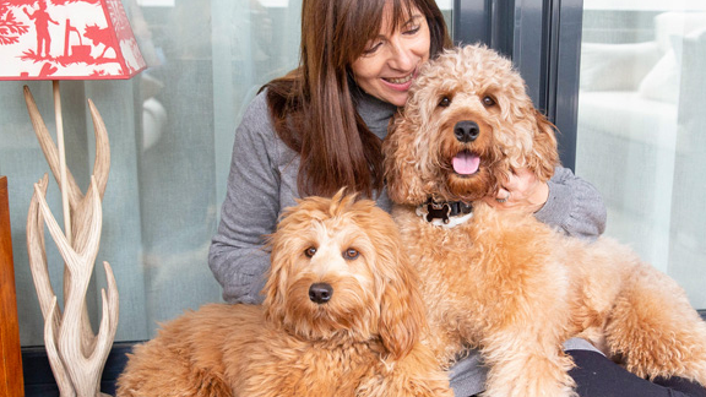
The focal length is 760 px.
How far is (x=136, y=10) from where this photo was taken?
8.01 ft

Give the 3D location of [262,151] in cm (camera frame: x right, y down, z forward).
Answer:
(-22, -11, 187)

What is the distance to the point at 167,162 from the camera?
8.36ft

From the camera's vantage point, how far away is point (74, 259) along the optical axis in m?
2.16

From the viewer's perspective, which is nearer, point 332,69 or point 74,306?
point 332,69

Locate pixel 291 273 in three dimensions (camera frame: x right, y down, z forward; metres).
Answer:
(-0.11, 0.13, 1.32)

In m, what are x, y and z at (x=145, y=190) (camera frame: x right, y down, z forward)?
(-0.68, -0.02, 2.56)

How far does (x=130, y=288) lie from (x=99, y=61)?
3.13 ft

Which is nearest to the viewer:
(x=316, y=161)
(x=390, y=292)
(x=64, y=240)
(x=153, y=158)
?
(x=390, y=292)

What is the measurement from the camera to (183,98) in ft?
8.25

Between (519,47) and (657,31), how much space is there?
558 mm

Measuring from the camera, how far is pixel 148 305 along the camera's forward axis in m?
2.66

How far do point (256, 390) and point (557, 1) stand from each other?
1633 mm

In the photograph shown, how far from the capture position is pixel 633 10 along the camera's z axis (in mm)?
2522

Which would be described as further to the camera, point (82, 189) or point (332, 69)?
point (82, 189)

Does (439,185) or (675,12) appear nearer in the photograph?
(439,185)

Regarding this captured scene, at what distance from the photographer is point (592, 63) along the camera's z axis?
255cm

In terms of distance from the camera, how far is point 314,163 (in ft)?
5.69

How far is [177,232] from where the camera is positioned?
8.53 feet

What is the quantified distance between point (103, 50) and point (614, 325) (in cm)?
140

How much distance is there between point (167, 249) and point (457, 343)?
135cm

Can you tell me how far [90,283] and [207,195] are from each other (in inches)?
19.3

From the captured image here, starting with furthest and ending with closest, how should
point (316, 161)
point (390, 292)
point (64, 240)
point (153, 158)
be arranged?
point (153, 158) → point (64, 240) → point (316, 161) → point (390, 292)
